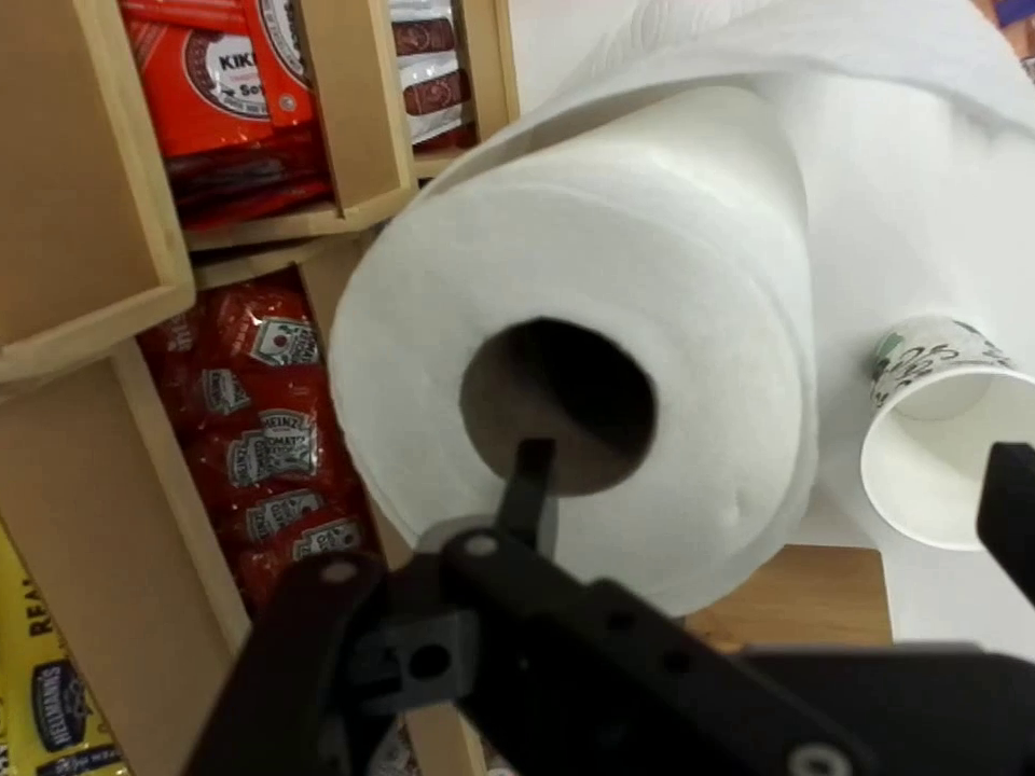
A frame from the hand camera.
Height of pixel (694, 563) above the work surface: 28.5 centimetres
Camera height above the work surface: 42.6 centimetres
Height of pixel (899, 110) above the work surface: 0.0 centimetres
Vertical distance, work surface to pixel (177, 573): 26.9 centimetres
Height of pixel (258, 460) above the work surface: 16.9 centimetres
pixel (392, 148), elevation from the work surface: 13.6 centimetres
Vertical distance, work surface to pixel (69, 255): 28.7 centimetres
